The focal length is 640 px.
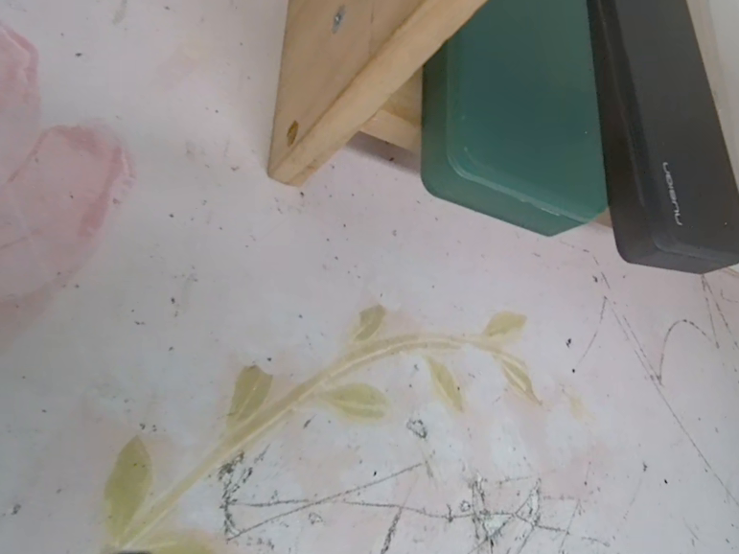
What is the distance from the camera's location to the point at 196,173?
0.255 meters

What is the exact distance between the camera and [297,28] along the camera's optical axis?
0.278 m

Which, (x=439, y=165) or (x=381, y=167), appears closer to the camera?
(x=439, y=165)

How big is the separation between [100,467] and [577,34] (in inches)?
8.79

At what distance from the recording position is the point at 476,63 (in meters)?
0.216

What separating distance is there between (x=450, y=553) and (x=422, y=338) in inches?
3.16

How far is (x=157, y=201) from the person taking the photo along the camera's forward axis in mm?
245

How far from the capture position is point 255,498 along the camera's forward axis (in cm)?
23.2

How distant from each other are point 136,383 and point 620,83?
0.220 m

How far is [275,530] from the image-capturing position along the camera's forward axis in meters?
0.232

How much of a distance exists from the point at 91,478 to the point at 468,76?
0.166m

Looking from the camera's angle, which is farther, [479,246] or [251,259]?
[479,246]

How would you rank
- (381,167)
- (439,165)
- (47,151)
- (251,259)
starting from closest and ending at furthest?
1. (439,165)
2. (47,151)
3. (251,259)
4. (381,167)

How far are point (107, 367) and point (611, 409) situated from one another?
0.238 meters

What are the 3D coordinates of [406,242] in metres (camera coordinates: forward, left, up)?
(0.295, -0.019, 0.016)

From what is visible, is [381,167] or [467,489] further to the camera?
[381,167]

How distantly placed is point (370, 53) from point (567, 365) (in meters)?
0.192

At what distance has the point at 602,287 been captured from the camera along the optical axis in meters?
0.355

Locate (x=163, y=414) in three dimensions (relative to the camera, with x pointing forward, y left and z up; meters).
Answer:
(0.226, 0.064, -0.041)

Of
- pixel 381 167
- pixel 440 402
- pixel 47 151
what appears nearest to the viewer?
pixel 47 151

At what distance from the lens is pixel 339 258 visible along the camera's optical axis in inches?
10.82

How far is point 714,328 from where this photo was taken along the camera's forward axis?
399mm

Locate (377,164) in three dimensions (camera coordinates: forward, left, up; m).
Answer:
(0.300, -0.005, 0.050)
